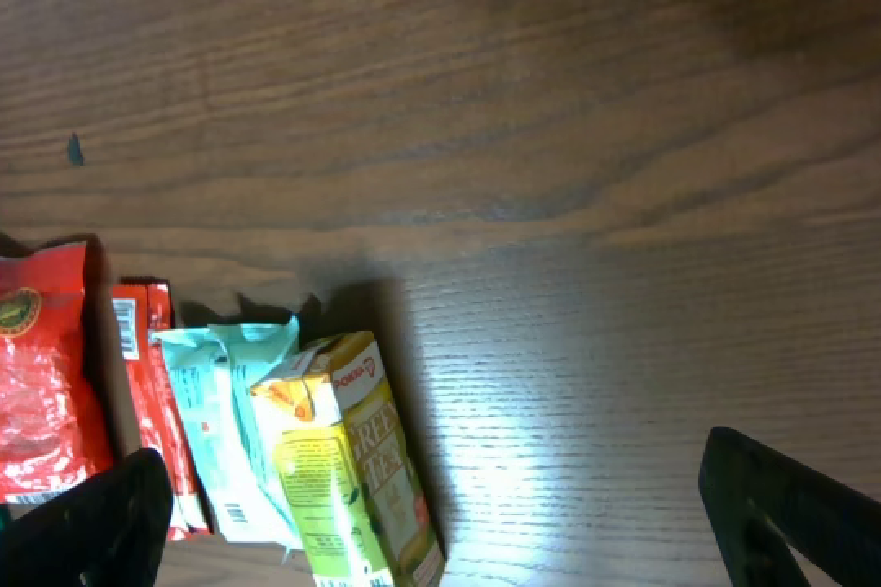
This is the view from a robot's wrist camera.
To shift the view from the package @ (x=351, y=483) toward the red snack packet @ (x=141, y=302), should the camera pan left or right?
left
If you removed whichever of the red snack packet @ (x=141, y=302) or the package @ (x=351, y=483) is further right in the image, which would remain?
the red snack packet
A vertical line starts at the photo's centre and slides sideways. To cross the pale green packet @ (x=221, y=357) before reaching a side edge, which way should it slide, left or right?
left
